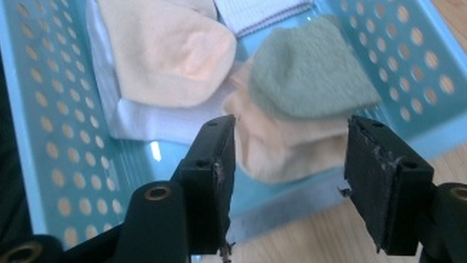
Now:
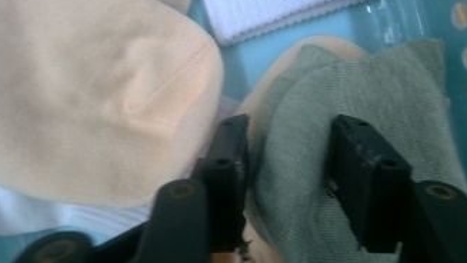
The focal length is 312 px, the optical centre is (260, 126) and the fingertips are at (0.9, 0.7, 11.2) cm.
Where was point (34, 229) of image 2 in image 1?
[136, 137]
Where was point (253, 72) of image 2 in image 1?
[251, 49]
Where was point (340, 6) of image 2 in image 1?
[290, 14]
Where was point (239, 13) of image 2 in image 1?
[241, 21]
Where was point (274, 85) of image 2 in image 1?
[262, 51]
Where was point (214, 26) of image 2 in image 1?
[229, 28]
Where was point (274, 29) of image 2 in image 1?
[259, 28]
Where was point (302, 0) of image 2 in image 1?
[271, 12]
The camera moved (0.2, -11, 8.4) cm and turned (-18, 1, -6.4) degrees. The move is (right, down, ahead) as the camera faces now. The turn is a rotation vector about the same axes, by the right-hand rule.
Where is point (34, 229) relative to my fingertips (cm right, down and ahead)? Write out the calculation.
In image 1: (136, 137)
Lens distortion: small
Without the rotation = (136, 137) rotated by (18, -1, 6.4) degrees = (129, 21)
Parallax in y = 21 - 229 = -208 px
Pixels from centre = 21 - 126 = -105 px
Depth = (focal length · move down - pixels from centre · move ahead) / parallax = (312 · (-11) - (-105) · 8.4) / (-208) = (-3432 - (-882)) / (-208) = -2550 / (-208) = 12.3 cm
Right of the camera = (x - centre x) · depth / focal length = (34 - 260) · 12.3 / 312 = -8.9 cm
Down from the camera = (y - centre y) · depth / focal length = (229 - 126) · 12.3 / 312 = 4.1 cm
From the fingertips = (right, down, depth) - fingertips = (-8.9, 4.1, 12.3) - (0.9, 0.7, 11.2) = (-9.8, 3.4, 1.1) cm
Between the fingers? no
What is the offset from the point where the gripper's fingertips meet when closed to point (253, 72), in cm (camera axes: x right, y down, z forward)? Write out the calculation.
In image 1: (251, 49)
Lens distortion: small
Without the rotation = (251, 49) rotated by (18, -1, 6.4) degrees = (260, -69)
Parallax in y = -69 - 72 = -141 px
Pixels from centre = -69 - 126 = -195 px
Depth = (focal length · move down - pixels from centre · move ahead) / parallax = (312 · (-11) - (-195) · 8.4) / (-141) = (-3432 - (-1638)) / (-141) = -1794 / (-141) = 12.7 cm
Right of the camera = (x - centre x) · depth / focal length = (253 - 260) · 12.7 / 312 = -0.3 cm
Down from the camera = (y - centre y) · depth / focal length = (72 - 126) · 12.7 / 312 = -2.2 cm
From the fingertips = (right, down, depth) - fingertips = (-0.3, -2.2, 12.7) - (0.9, 0.7, 11.2) = (-1.2, -2.9, 1.5) cm
Between the fingers? no
